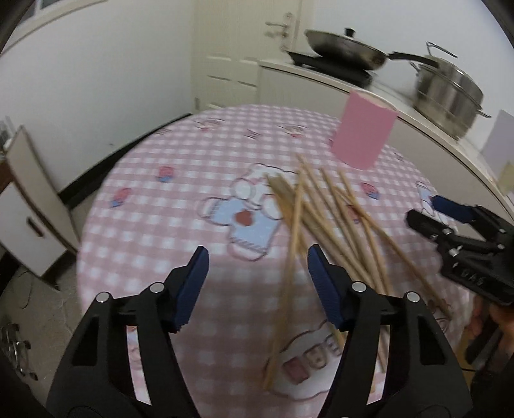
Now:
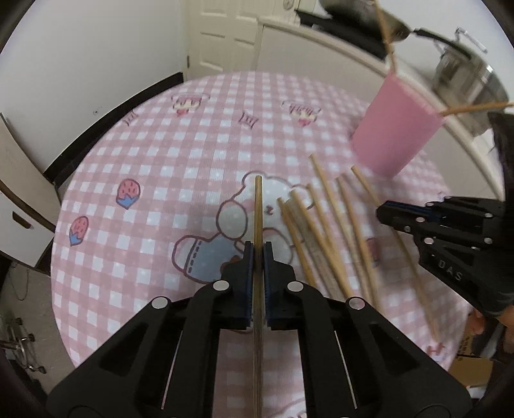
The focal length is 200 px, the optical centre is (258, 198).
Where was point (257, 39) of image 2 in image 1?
[258, 81]
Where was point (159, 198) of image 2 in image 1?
[189, 176]
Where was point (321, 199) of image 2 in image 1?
[307, 179]
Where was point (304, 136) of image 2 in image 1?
[295, 143]
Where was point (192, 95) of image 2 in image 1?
[210, 119]
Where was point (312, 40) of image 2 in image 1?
[303, 77]
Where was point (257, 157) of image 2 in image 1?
[260, 155]
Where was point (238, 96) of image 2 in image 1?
[245, 120]
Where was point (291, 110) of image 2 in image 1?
[285, 128]
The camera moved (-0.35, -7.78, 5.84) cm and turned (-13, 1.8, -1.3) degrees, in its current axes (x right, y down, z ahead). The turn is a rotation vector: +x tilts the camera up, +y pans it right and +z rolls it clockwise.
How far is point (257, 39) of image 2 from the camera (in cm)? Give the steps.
Same point in image 1: (258, 81)
Lens distortion: too large to triangulate
Depth by eye ≈ 42.0 cm
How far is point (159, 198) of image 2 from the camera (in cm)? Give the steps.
Same point in image 1: (189, 176)
Lens distortion: too large to triangulate
Depth by eye ≈ 15.5 cm
